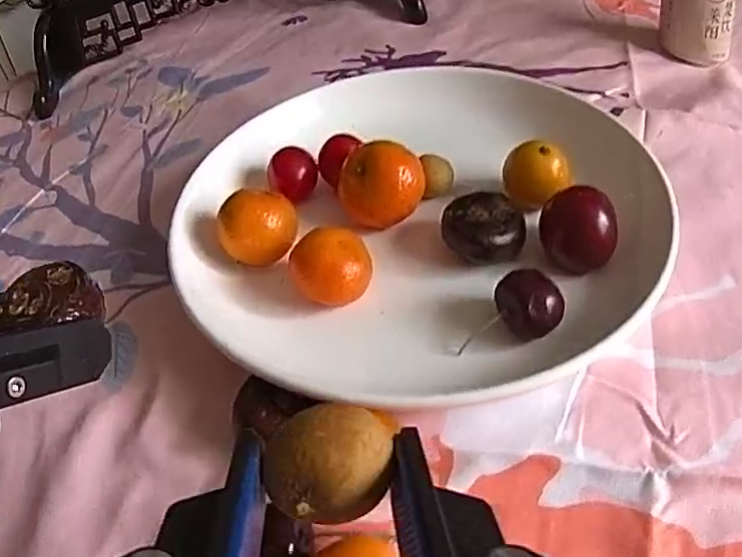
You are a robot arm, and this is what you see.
1. In the camera image, which way does the gripper travel when it goes straight from the cherry near x=529, y=303 over to the tan longan: right or left?
left
2. If the white plate near x=542, y=371 had to be moved to sit on the centre marker, should it go right or left?
left
3. In a selfie-style mirrored version of this photo, is the cherry near x=529, y=303 on the right side?
no
4. Suppose the robot wants the white plate near x=542, y=371 to leave its view as fast as possible. Should it rotate the camera right or left?
left
5. In 'the tan longan is ___ the camera than the cherry near x=529, y=303', which phrase, farther from or closer to, would make the sentence right?
closer to
